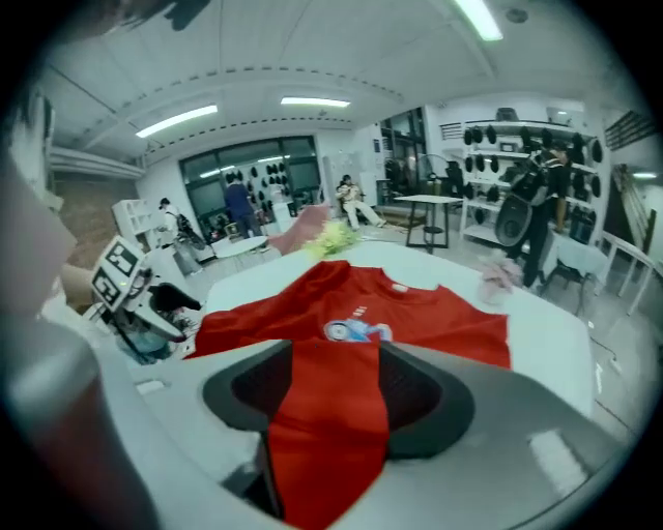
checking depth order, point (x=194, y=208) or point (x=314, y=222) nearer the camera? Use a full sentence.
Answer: Of point (x=194, y=208) and point (x=314, y=222), the shallower in depth is point (x=314, y=222).
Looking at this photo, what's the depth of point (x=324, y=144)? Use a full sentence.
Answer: From where the picture was taken, point (x=324, y=144) is about 3.55 meters away.
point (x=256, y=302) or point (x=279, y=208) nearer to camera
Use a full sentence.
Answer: Comparing point (x=256, y=302) and point (x=279, y=208), the smaller distance from the camera belongs to point (x=256, y=302).
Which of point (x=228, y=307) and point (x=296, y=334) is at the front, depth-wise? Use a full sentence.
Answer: Of point (x=228, y=307) and point (x=296, y=334), the shallower in depth is point (x=296, y=334).
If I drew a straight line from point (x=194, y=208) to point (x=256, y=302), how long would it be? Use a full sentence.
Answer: A straight line from point (x=194, y=208) to point (x=256, y=302) would be 4.41 meters long.
